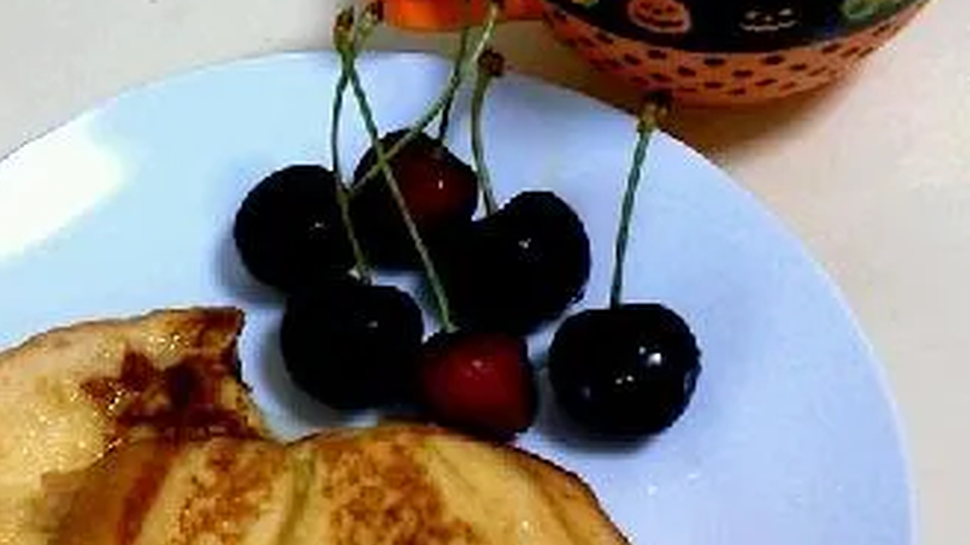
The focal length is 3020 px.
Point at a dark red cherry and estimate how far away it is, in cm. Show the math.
Location: (623, 369)
Endpoints: (549, 375), (697, 363)
Apparent span = sqrt((697 - 549)^2 + (375 - 363)^2) = 148 px
Physical span ≈ 2.5 cm
Depth = focal length * physical span / apparent span = 3020 * 2.5 / 148 = 51.0 cm
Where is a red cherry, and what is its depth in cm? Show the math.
Location: (420, 192)
Endpoints: (364, 243), (452, 154)
Apparent span = sqrt((452 - 364)^2 + (243 - 154)^2) = 125 px
Physical span ≈ 2.2 cm
Depth = focal length * physical span / apparent span = 3020 * 2.2 / 125 = 53.2 cm
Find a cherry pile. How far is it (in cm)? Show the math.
Location: (458, 266)
Endpoints: (293, 166), (658, 431)
Apparent span = sqrt((658 - 293)^2 + (431 - 166)^2) = 451 px
Physical span ≈ 7.9 cm
Depth = focal length * physical span / apparent span = 3020 * 7.9 / 451 = 52.9 cm
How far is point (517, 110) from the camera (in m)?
0.55
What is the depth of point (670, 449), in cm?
52.0
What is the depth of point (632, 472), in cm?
51.9
